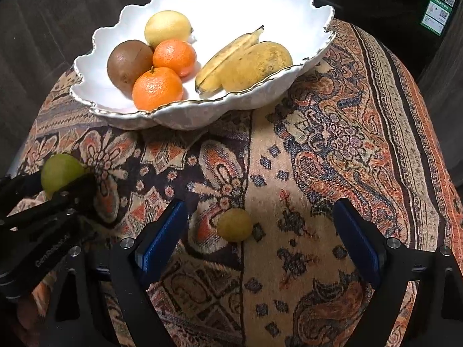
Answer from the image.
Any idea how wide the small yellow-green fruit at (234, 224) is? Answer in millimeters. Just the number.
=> 23
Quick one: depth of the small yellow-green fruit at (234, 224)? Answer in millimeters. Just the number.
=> 119
